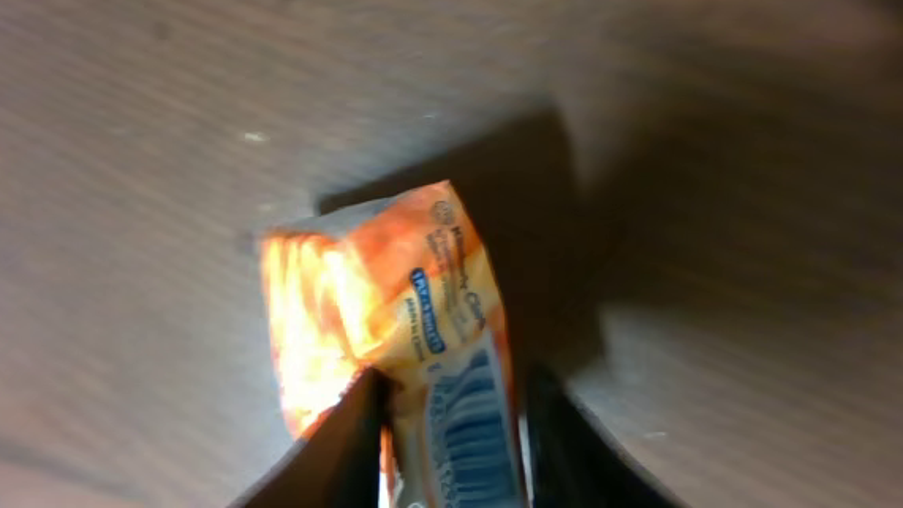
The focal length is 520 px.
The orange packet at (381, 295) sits 0.027 m from the gripper's fingertips.
